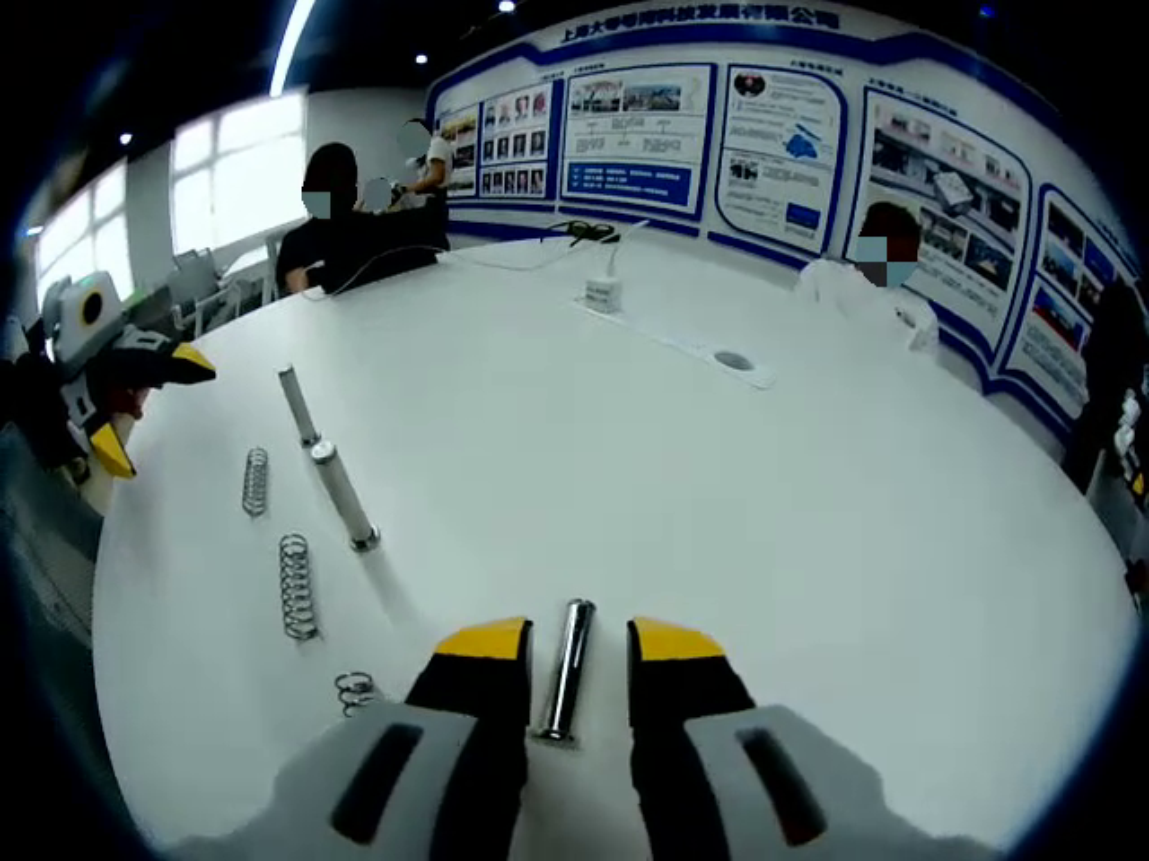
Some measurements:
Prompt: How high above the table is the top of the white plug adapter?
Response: approx. 4.1cm

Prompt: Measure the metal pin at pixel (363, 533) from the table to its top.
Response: approx. 5.7cm

